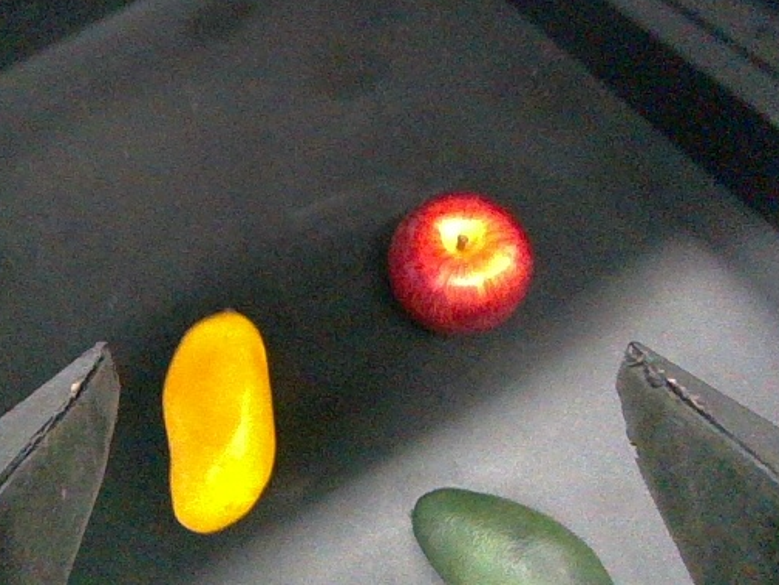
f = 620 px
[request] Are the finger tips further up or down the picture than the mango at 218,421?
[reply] In the picture, the finger tips appear further up.
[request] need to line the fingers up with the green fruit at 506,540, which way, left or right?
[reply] Going by the photo, right.
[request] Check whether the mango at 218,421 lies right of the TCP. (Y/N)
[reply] N.
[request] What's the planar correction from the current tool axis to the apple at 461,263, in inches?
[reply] It's 3.0 in right and 4.6 in down in the gripper's frame.
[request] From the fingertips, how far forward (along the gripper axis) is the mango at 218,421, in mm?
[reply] That'd be 157 mm.
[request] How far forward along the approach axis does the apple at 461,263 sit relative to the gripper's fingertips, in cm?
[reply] Roughly 19.9 cm.
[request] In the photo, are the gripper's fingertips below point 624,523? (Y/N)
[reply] N.
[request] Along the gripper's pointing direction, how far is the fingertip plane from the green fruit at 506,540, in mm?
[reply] 94 mm along the approach axis.
